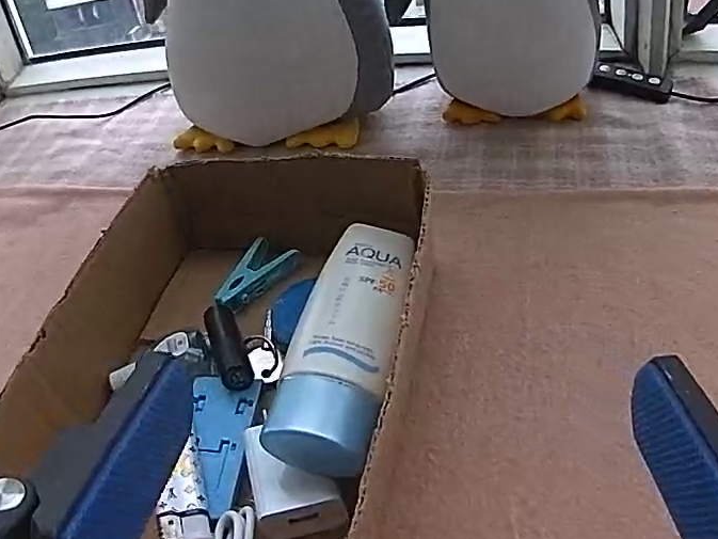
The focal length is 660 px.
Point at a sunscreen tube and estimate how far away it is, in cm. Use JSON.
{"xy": [320, 423], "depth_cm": 23.1}
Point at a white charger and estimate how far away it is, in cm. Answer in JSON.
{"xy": [297, 505], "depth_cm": 22.8}
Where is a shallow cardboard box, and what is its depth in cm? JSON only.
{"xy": [178, 235], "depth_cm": 38.6}
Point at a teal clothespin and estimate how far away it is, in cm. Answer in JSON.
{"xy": [249, 279], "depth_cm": 35.2}
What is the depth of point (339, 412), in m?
0.236
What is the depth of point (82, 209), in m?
0.459
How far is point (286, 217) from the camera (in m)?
0.375
